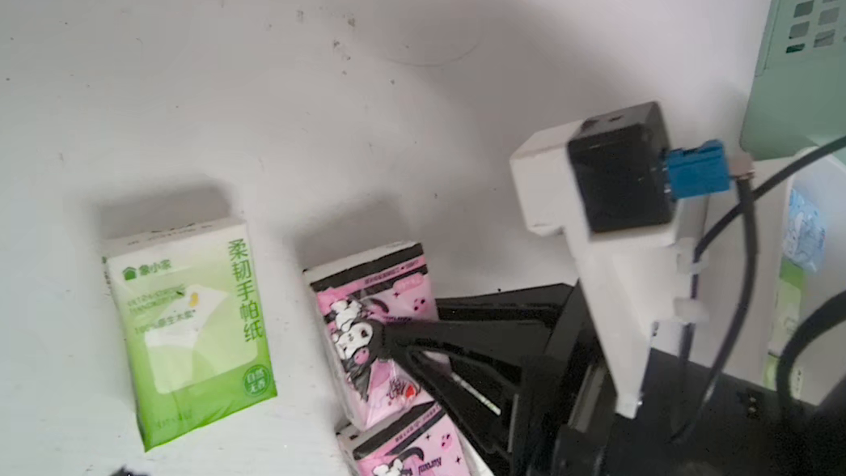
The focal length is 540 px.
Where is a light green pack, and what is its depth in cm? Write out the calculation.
Position in the image: (179, 275)
Endpoints: (171, 230), (213, 421)
Size in pixels = √((213 - 171)² + (421 - 230)²) = 196 px
Physical size ≈ 7.3 cm
Distance = focal length × physical size / size in pixels = 540 × 7.3 / 196 = 20.1 cm
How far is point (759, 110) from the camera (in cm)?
46.4
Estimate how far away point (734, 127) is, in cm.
46.4
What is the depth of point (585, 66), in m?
0.369
